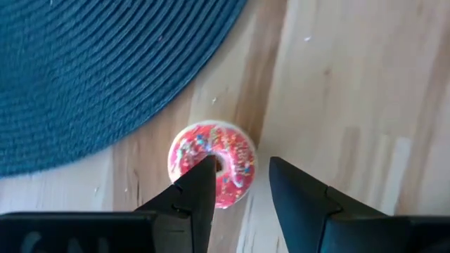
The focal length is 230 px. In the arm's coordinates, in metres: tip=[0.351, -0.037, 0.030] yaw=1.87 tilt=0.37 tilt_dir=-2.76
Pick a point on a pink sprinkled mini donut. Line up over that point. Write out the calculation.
Pink sprinkled mini donut: pixel (238, 158)
Going straight down, the gripper lands at: (246, 165)
Offset right in the picture ≈ -0.004 m
Offset up in the picture ≈ 0.004 m
Picture right, in the arm's axes = (cos(yaw), sin(yaw)) = (cos(1.87), sin(1.87)) = (-0.295, 0.956)
Picture up, in the arm's axes = (-sin(yaw), cos(yaw)) = (-0.956, -0.295)
Move = offset right * picture right + offset up * picture up = -0.004 * (-0.295, 0.956) + 0.004 * (-0.956, -0.295) = (-0.003, -0.005) m
Goal = tip + move = (0.351, -0.037) + (-0.003, -0.005) = (0.348, -0.042) m
Length of the move = sqrt((-0.003)^2 + (-0.005)^2) = 0.006 m
Lined up before moving (within 0.02 m)? 0.006 < 0.02, so yes
